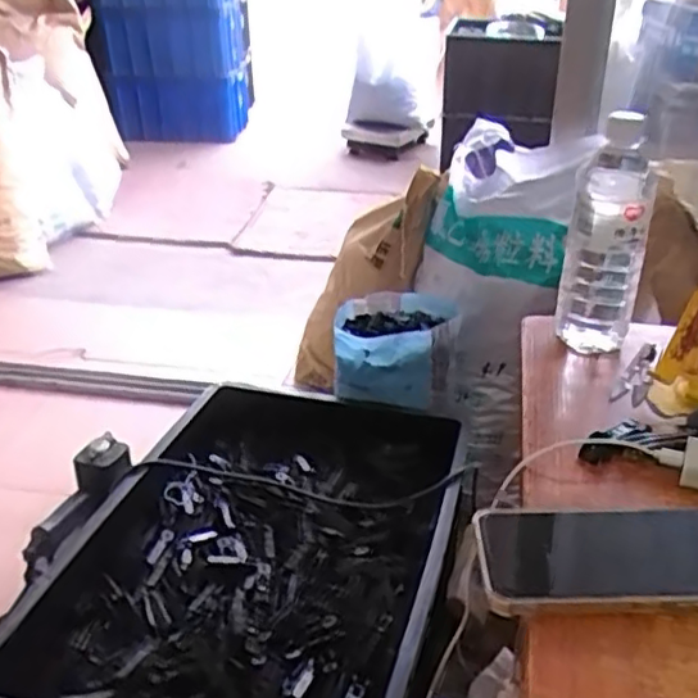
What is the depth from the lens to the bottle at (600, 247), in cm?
69.6
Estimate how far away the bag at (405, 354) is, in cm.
123.8
